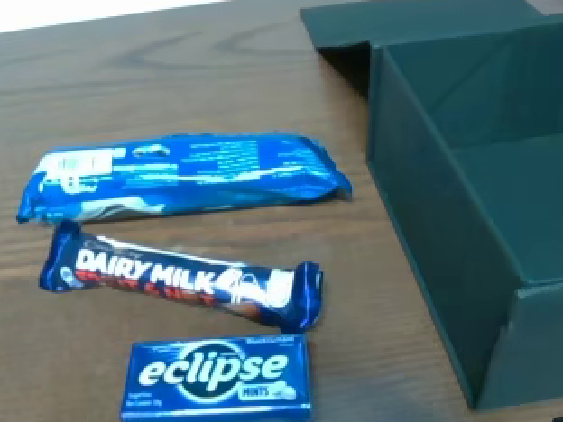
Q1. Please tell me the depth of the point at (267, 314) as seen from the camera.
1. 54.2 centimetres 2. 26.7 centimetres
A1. 2

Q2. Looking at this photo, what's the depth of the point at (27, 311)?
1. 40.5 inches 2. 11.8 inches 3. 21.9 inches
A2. 2

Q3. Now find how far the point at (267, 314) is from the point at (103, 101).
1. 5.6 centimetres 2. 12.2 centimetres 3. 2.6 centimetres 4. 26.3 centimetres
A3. 4

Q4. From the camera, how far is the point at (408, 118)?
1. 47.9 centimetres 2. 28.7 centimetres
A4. 2

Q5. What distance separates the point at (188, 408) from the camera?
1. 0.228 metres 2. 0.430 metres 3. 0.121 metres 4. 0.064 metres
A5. 1

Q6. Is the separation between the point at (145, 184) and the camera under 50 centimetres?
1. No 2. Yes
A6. 2

